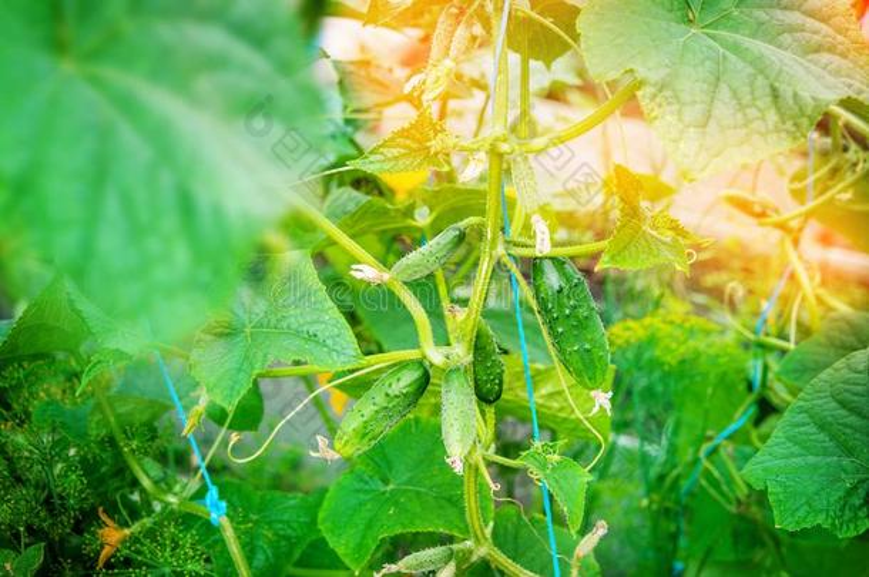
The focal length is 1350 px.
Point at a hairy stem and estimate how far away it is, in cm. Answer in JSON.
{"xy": [359, 365], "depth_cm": 82.3}
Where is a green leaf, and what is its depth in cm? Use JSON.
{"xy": [393, 493], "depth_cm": 100.8}
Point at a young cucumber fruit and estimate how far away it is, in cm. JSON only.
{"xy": [571, 319], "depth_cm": 83.5}
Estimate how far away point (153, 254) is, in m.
0.55
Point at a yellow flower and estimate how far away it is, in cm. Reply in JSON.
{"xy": [110, 537], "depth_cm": 92.5}
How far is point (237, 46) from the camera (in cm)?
56.3
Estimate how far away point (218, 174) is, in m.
0.56
